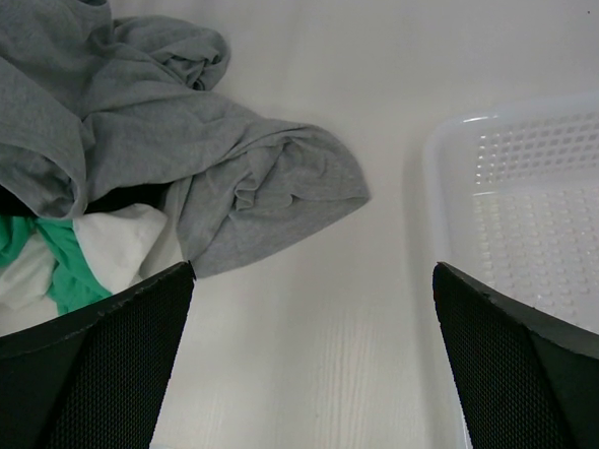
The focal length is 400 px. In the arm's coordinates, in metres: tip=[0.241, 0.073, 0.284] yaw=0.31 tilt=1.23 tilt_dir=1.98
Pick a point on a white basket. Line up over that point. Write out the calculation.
White basket: pixel (535, 182)
Spot straight below the gripper: (382, 324)
Offset right in the image ≈ 0.161 m
Offset up in the image ≈ 0.134 m
Image right, in the arm's axes = (cos(yaw), sin(yaw)) = (cos(0.31), sin(0.31)) = (0.952, 0.305)
Image up, in the arm's axes = (-sin(yaw), cos(yaw)) = (-0.305, 0.952)
Move = offset right × image right + offset up × image up = 0.161 × (0.952, 0.305) + 0.134 × (-0.305, 0.952) = (0.112, 0.177) m
New position = tip + move = (0.241, 0.073) + (0.112, 0.177) = (0.353, 0.250) m
Length of the move = √(0.112² + 0.177²) = 0.209 m
Already lined up (within 0.02 m)? 0.209 ≥ 0.02, so no
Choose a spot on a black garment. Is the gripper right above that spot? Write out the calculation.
Black garment: pixel (147, 194)
Spot straight below the gripper: (382, 324)
Offset right in the image ≈ -0.270 m
Offset up in the image ≈ 0.151 m
Image right, in the arm's axes = (cos(yaw), sin(yaw)) = (cos(0.31), sin(0.31)) = (0.952, 0.305)
Image up, in the arm's axes = (-sin(yaw), cos(yaw)) = (-0.305, 0.952)
Move = offset right × image right + offset up × image up = -0.270 × (0.952, 0.305) + 0.151 × (-0.305, 0.952) = (-0.303, 0.061) m
New position = tip + move = (0.241, 0.073) + (-0.303, 0.061) = (-0.062, 0.134) m
Length of the move = √((-0.303)² + 0.061²) = 0.309 m
Lined up (within 0.02 m)? 0.309 ≥ 0.02, so no
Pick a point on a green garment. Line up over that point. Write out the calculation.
Green garment: pixel (74, 289)
Spot straight below the gripper: (382, 324)
Offset right in the image ≈ -0.355 m
Offset up in the image ≈ 0.041 m
Image right, in the arm's axes = (cos(yaw), sin(yaw)) = (cos(0.31), sin(0.31)) = (0.952, 0.305)
Image up, in the arm's axes = (-sin(yaw), cos(yaw)) = (-0.305, 0.952)
Move = offset right × image right + offset up × image up = -0.355 × (0.952, 0.305) + 0.041 × (-0.305, 0.952) = (-0.350, -0.069) m
New position = tip + move = (0.241, 0.073) + (-0.350, -0.069) = (-0.109, 0.004) m
Length of the move = √((-0.350)² + (-0.069)²) = 0.357 m
Already lined up (within 0.02 m)? 0.357 ≥ 0.02, so no
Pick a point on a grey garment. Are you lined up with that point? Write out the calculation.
Grey garment: pixel (107, 108)
Spot straight below the gripper: (382, 324)
Offset right in the image ≈ -0.314 m
Offset up in the image ≈ 0.253 m
Image right, in the arm's axes = (cos(yaw), sin(yaw)) = (cos(0.31), sin(0.31)) = (0.952, 0.305)
Image up, in the arm's axes = (-sin(yaw), cos(yaw)) = (-0.305, 0.952)
Move = offset right × image right + offset up × image up = -0.314 × (0.952, 0.305) + 0.253 × (-0.305, 0.952) = (-0.376, 0.145) m
New position = tip + move = (0.241, 0.073) + (-0.376, 0.145) = (-0.135, 0.218) m
Length of the move = √((-0.376)² + 0.145²) = 0.403 m
Lined up (within 0.02 m)? 0.403 ≥ 0.02, so no
